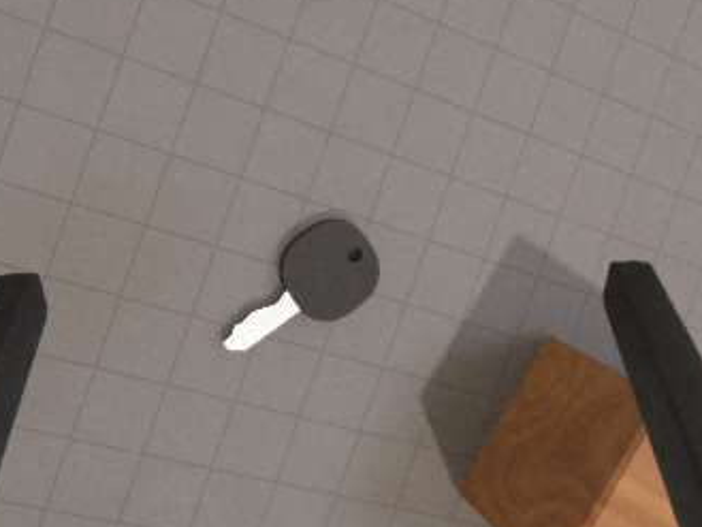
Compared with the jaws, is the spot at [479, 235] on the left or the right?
Right
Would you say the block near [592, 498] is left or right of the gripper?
Right
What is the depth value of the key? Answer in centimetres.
Around 23.7 cm
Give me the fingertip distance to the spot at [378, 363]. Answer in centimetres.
Around 9.6 cm
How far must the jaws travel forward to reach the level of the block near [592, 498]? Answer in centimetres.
Around 1.2 cm
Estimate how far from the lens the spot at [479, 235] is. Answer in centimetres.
Around 25.5 cm
